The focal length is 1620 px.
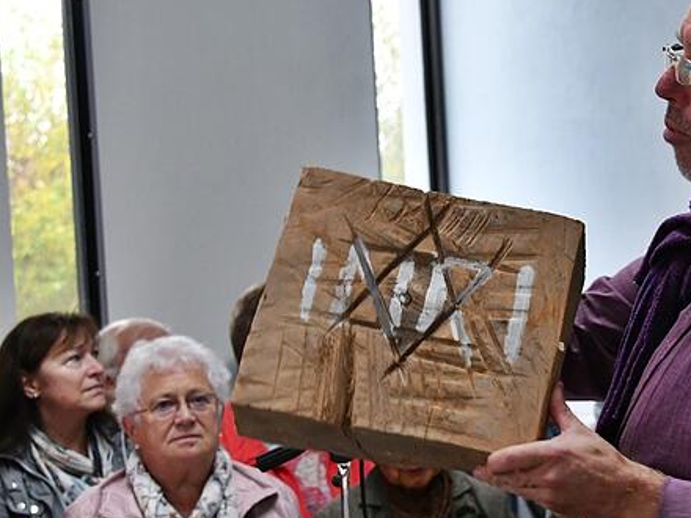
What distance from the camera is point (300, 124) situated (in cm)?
710

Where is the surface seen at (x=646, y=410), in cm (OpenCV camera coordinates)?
(32, 16, 173)

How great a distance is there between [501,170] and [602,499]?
594cm

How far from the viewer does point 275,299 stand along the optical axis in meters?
1.80

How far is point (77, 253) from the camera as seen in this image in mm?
6450

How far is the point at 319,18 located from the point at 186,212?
116 centimetres

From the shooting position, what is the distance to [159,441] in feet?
12.9

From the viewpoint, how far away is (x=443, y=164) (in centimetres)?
790

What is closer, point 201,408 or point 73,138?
point 201,408

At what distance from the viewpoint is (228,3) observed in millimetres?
6846

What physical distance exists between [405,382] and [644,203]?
192 inches

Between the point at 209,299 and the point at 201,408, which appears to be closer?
the point at 201,408

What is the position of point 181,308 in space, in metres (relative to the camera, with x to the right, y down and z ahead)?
(-0.67, 0.20, 6.59)

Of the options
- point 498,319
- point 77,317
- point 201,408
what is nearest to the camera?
point 498,319

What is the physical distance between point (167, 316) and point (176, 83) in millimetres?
958

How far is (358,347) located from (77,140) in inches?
191

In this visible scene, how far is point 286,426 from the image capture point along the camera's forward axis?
176 centimetres

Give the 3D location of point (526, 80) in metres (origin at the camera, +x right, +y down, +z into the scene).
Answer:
(0.81, -0.80, 7.28)

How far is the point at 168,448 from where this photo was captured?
393 cm

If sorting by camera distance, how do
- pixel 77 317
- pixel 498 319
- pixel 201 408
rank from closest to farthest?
pixel 498 319, pixel 201 408, pixel 77 317

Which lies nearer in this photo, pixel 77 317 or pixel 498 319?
pixel 498 319

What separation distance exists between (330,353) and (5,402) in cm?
294

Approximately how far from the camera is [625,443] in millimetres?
1765
